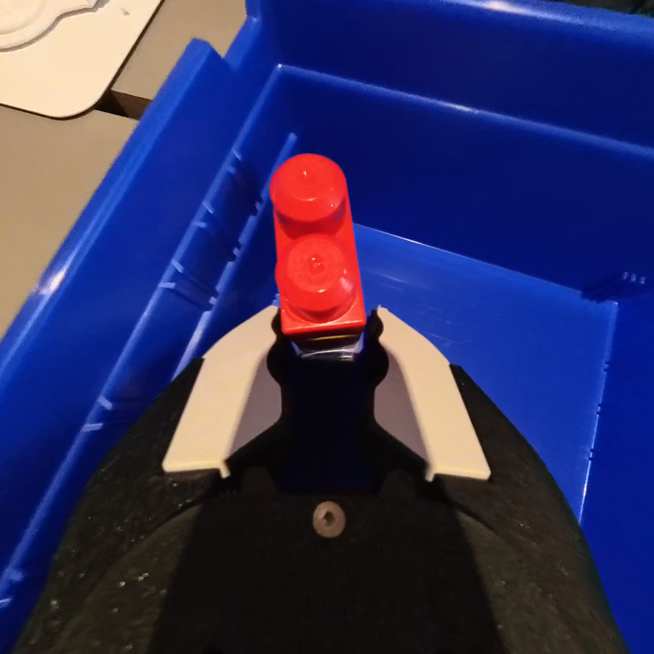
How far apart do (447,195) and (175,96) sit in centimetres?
11.6

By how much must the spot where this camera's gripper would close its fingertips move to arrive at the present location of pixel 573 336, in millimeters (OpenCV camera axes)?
(137, 16, 8)

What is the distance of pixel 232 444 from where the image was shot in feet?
0.21

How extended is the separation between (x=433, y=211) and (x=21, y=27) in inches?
13.98

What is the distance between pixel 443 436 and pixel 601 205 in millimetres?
122

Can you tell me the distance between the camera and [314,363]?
0.16 meters

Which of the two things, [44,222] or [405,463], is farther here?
[44,222]

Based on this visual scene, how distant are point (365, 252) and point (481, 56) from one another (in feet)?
0.32

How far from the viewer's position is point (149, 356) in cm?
9.1

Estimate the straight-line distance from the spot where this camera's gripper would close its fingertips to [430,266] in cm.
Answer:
7.2

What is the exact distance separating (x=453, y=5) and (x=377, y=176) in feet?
0.21

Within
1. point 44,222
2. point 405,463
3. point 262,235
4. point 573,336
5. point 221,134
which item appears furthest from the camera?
point 44,222

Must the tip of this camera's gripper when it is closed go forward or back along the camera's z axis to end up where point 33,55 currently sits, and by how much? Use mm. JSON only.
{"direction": "forward", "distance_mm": 75}

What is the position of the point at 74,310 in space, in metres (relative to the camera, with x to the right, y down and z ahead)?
(-0.061, -0.004, 0.067)

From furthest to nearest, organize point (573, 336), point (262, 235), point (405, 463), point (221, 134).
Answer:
point (573, 336), point (262, 235), point (221, 134), point (405, 463)

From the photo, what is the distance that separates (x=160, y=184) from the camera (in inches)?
3.07

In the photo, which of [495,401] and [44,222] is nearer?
[495,401]

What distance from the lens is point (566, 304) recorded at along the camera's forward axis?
15.6cm

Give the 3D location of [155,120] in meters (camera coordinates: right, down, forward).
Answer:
(-0.046, -0.055, 0.073)

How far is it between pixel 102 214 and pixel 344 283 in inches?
2.59

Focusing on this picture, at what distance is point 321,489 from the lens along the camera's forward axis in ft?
0.47

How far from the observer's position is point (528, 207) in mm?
125

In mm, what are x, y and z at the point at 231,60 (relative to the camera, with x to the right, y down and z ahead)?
(-31, -86, 89)

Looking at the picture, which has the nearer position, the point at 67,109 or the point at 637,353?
the point at 637,353

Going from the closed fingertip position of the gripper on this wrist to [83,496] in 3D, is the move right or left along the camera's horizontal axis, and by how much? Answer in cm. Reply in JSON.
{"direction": "left", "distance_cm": 4.8}

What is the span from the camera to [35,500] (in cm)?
7.2

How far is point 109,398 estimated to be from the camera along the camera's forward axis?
0.270 feet
